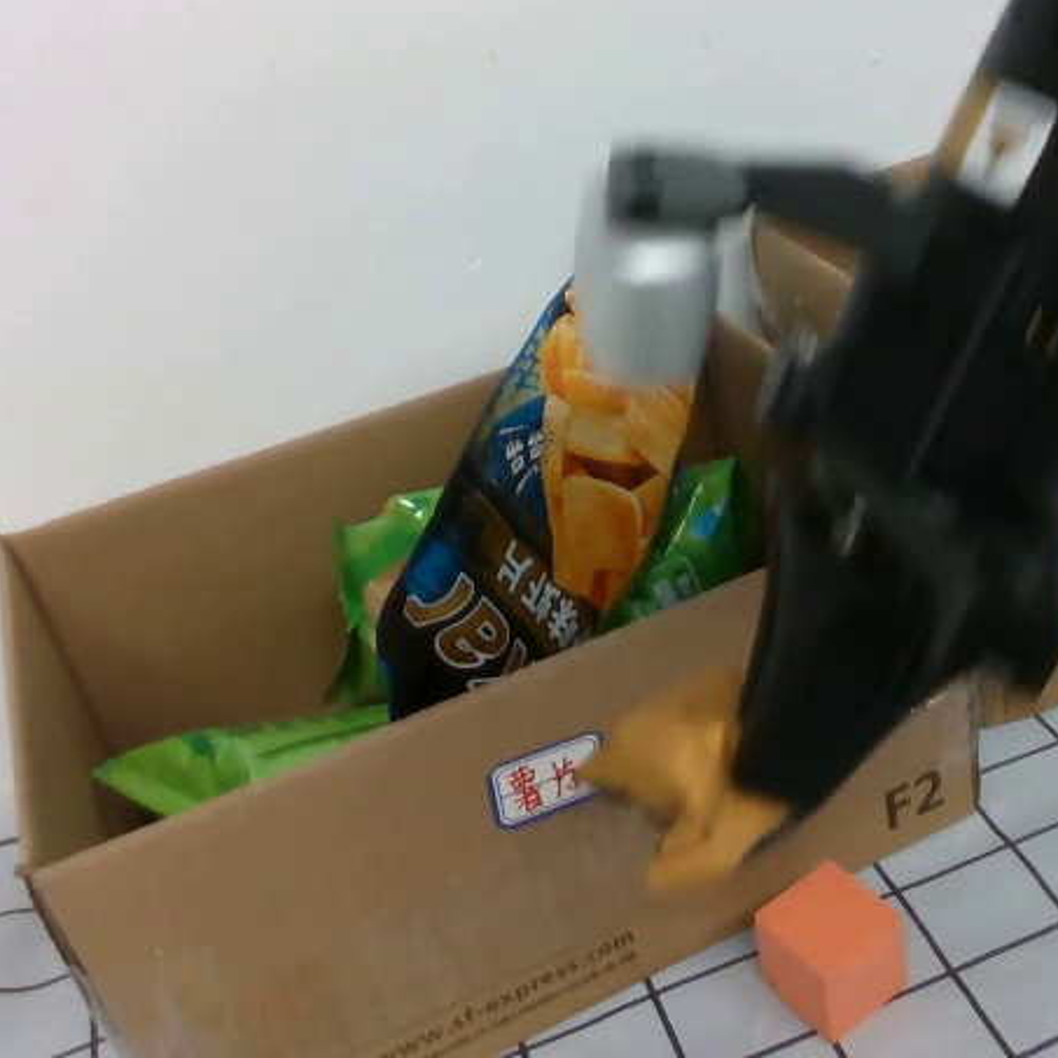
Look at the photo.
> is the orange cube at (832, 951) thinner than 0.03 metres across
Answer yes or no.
No.
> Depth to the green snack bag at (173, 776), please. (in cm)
50.6 centimetres from the camera.
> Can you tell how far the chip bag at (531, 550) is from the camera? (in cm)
About 46.3 centimetres.
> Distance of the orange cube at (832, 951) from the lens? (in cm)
Depth: 46.7 centimetres.
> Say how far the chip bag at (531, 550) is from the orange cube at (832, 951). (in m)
About 0.166 metres apart.
